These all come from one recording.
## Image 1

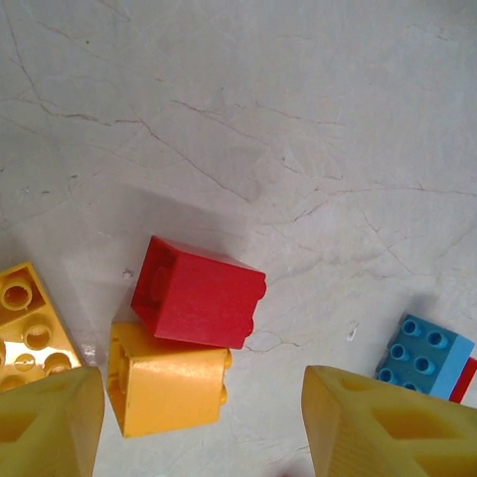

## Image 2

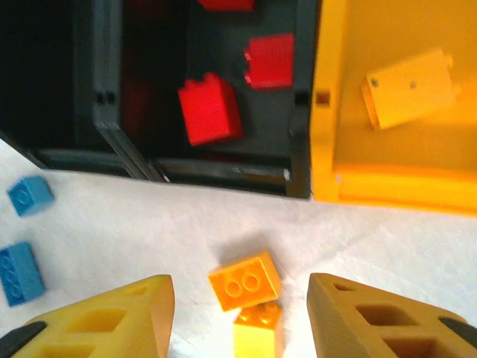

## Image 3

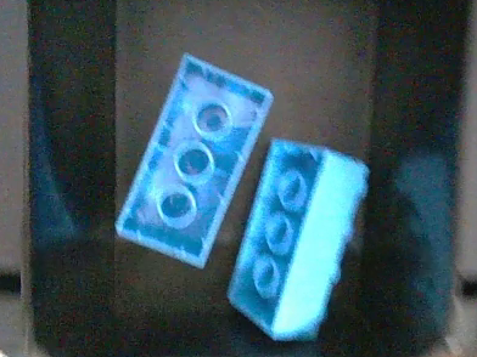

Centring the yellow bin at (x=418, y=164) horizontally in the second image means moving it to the left.
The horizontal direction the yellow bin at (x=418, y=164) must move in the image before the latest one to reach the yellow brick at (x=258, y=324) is left.
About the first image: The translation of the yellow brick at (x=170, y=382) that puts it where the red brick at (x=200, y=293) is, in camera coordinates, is 11 millimeters right, 33 millimeters up and 1 millimeter back.
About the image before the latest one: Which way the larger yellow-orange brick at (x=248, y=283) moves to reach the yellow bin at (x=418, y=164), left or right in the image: right.
